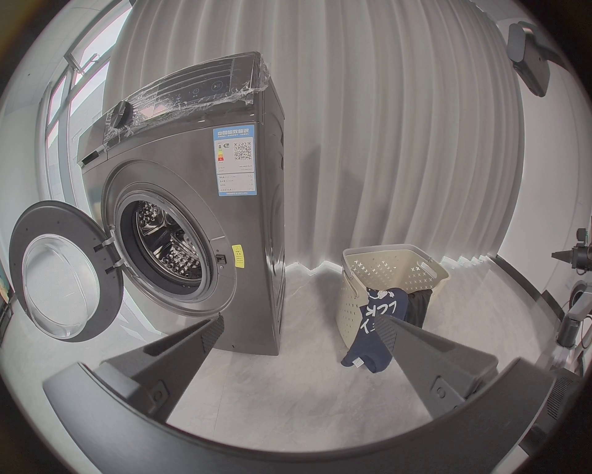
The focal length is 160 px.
Query: Tell me how far into the scene the spot at (173, 153) sits, measured from the camera. Report lengths in inches.
Result: ~8.6 in
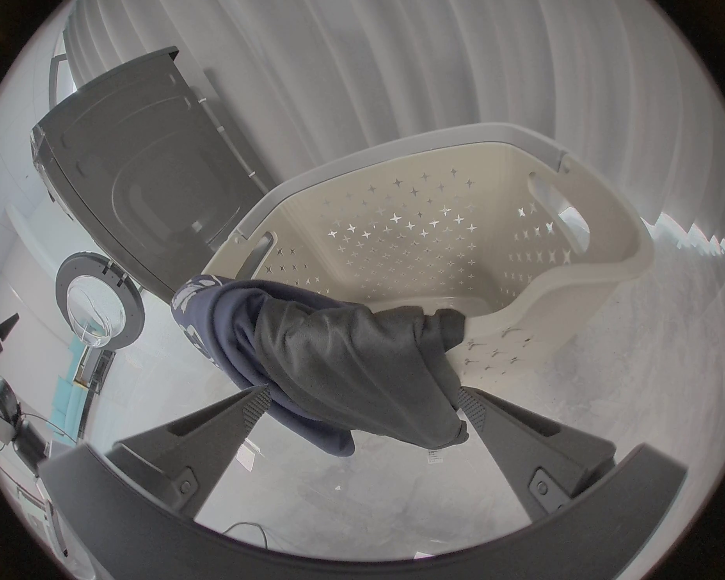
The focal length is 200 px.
Query: Tell me how far into the scene the cloth located at (351, 369) sits, measured from the camera. Report lengths in inches.
Result: ~4.6 in
